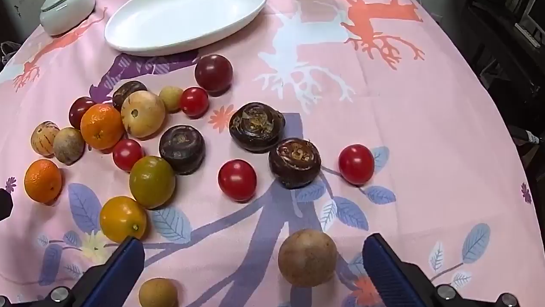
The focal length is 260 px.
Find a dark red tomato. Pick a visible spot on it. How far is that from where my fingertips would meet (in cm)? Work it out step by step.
Where the fingertips would meet: at (256, 235), depth ≈ 12.9 cm
Dark red tomato: at (237, 178), depth ≈ 19.8 cm
Ahead = object depth - fingertip depth = 19.8 - 12.9 = 6.9 cm
Right of the fingertips ≈ -1.4 cm
Down from the fingertips ≈ -2.4 cm
Distance = sqrt(ahead^2 + right^2 + down^2) = sqrt(6.9^2 + (-1.4)^2 + (-2.4)^2) = 7.4 cm
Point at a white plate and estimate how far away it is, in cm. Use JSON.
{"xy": [194, 12], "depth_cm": 37.1}
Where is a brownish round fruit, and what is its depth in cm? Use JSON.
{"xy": [306, 260], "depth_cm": 15.8}
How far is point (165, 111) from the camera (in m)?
0.268
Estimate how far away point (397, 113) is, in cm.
24.3
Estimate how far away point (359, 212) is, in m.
0.201
